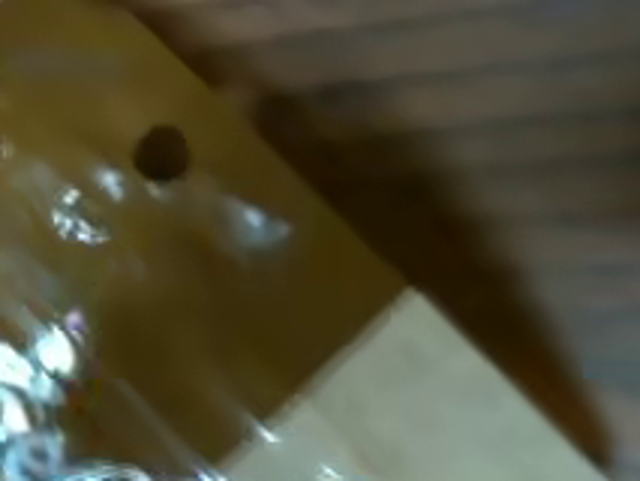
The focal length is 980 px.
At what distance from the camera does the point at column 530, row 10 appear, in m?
It's 0.130 m away.
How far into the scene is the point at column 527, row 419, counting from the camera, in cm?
It's about 13.1 cm away.
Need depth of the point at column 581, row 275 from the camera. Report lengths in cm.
It's roughly 13.6 cm from the lens.
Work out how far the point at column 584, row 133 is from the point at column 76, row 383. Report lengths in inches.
Around 2.9 in.
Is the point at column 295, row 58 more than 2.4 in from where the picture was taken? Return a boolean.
True
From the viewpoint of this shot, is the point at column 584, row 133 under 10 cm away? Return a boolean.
False
